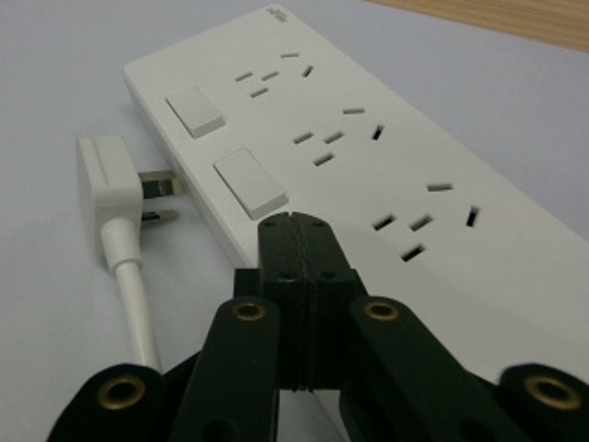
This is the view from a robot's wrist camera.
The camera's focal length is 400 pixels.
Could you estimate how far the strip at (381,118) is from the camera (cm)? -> 15.2 cm
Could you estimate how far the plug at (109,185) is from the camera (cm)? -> 12.4 cm
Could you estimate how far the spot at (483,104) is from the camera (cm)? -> 19.3 cm
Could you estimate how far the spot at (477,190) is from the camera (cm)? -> 13.3 cm
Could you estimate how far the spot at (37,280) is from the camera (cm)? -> 14.5 cm
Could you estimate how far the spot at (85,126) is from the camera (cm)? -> 19.2 cm
